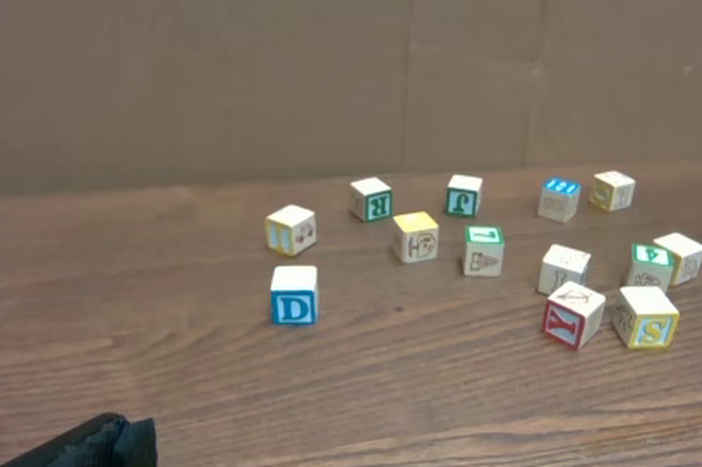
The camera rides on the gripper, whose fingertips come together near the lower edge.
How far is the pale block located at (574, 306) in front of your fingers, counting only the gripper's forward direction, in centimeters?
The pale block located at (574, 306): 24.4 centimeters.
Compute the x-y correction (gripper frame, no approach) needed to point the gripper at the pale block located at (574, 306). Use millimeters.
Shift 108 millimeters right and 123 millimeters down.
